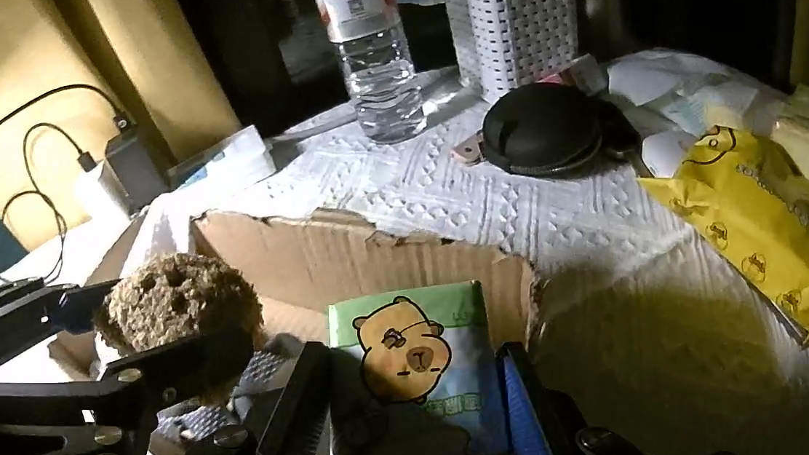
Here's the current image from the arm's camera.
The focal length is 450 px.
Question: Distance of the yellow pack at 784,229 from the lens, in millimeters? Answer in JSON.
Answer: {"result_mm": 171}

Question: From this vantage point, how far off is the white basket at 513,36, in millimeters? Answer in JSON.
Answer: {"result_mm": 344}

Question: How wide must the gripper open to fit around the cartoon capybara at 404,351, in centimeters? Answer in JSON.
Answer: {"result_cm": 2.2}

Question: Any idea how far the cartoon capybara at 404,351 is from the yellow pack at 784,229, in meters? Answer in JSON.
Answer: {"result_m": 0.203}

